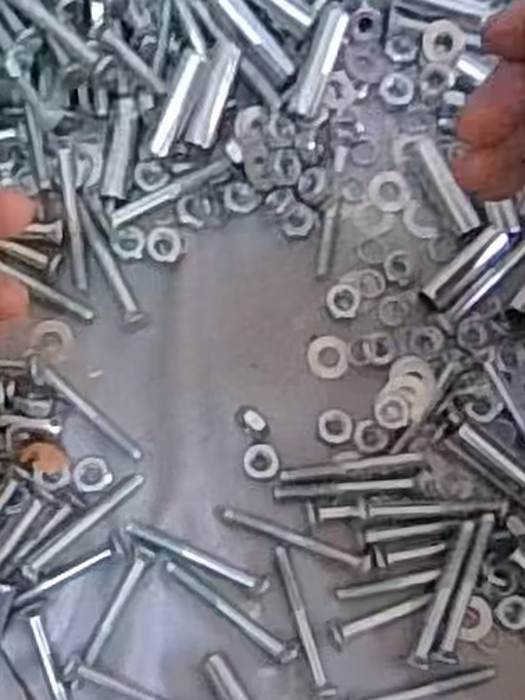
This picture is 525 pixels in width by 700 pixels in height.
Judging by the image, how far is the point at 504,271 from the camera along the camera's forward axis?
382 mm

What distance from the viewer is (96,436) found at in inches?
13.84

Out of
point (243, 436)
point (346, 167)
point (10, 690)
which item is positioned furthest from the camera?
point (346, 167)

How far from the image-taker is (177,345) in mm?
366

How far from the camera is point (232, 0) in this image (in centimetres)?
38.9

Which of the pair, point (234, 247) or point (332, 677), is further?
point (234, 247)

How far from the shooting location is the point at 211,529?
34.5cm

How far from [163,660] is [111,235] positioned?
0.158 meters

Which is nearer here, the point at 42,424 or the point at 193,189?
the point at 42,424

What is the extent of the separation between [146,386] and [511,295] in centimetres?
14.3

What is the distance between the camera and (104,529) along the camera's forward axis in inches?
13.36

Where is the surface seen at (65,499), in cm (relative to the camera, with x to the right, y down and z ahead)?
(-7.0, 5.3, 34.0)

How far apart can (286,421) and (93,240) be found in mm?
98

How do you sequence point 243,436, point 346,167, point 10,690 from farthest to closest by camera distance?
point 346,167 → point 243,436 → point 10,690

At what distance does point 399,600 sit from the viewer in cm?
34.4

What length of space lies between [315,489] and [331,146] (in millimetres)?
133

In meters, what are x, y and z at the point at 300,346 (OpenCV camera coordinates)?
(0.014, -0.001, 0.373)

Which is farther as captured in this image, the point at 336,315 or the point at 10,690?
the point at 336,315

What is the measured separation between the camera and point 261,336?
1.219 feet

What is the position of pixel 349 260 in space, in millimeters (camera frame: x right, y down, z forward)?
(33, -33, 382)

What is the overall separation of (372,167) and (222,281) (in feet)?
0.248

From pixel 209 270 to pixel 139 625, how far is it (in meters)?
0.136

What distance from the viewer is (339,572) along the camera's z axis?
13.66 inches
